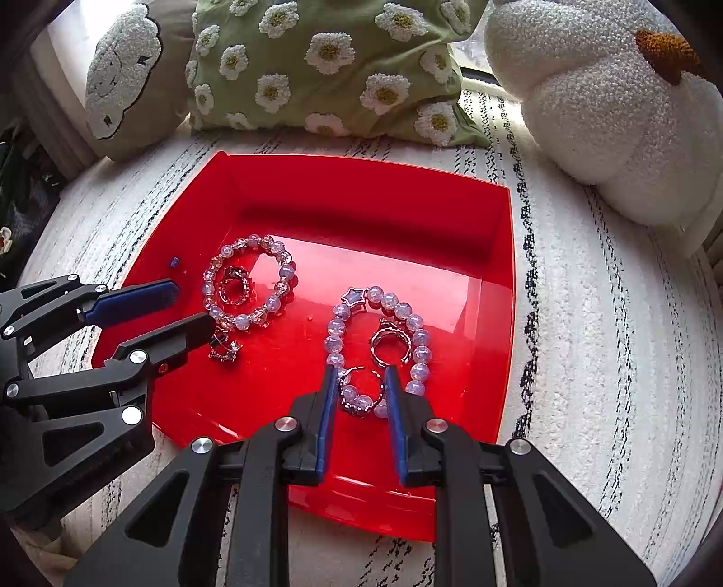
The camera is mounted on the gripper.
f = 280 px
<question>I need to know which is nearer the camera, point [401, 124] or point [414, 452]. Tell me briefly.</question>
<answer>That would be point [414, 452].</answer>
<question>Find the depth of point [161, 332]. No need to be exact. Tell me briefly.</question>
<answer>Maybe 0.10 m.</answer>
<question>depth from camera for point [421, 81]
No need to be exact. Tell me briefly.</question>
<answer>Roughly 0.19 m.</answer>
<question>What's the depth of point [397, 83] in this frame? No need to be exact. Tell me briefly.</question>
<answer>0.18 m, roughly.</answer>
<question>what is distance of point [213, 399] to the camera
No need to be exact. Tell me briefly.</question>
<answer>Depth: 0.15 m.</answer>
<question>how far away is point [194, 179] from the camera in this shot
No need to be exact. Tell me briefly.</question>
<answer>Depth: 0.15 m.</answer>
